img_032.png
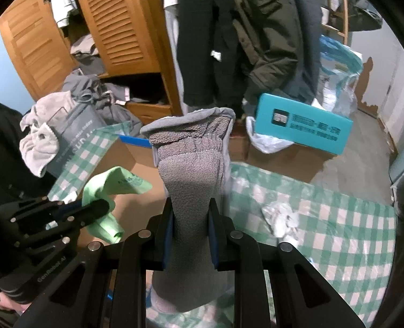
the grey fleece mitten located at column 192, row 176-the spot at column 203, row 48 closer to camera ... The grey fleece mitten located at column 192, row 176
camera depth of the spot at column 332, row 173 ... 732 mm
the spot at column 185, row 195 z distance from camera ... 102 mm
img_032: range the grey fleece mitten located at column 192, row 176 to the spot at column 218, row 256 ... 55 mm
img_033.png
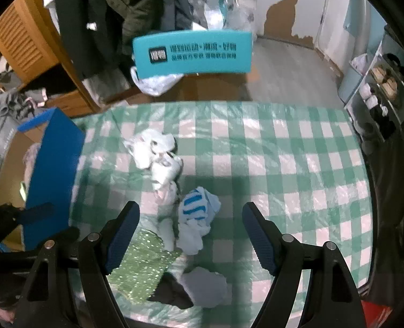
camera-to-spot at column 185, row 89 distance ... 507 mm
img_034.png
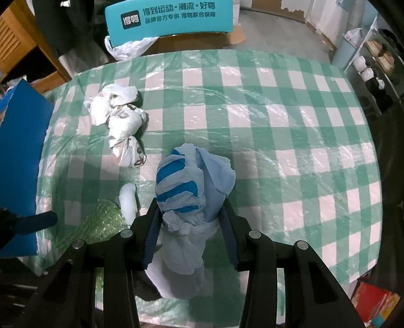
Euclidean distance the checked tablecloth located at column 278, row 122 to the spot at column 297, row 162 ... 62 mm
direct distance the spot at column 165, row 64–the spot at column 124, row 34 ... 259 mm
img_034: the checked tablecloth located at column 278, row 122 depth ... 213 mm
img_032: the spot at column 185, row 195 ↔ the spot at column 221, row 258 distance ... 48 mm
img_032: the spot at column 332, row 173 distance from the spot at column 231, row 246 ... 988 mm
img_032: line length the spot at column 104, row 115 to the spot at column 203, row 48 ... 667 mm
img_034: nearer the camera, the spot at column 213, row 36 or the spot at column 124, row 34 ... The spot at column 124, row 34
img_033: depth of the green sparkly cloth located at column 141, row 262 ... 184 mm
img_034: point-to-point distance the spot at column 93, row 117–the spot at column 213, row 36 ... 412 mm
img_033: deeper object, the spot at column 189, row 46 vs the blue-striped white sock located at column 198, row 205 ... The spot at column 189, row 46
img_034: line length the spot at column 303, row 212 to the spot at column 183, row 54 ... 292 mm
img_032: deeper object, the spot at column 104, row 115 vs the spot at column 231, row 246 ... The spot at column 104, row 115
